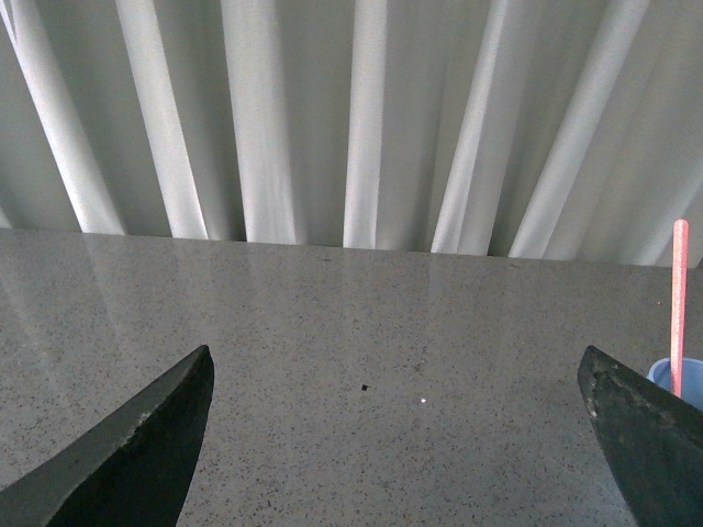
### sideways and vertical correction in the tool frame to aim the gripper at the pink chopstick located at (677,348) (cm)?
right 21.8 cm, down 12.9 cm

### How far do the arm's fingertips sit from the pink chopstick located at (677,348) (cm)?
29.8 cm

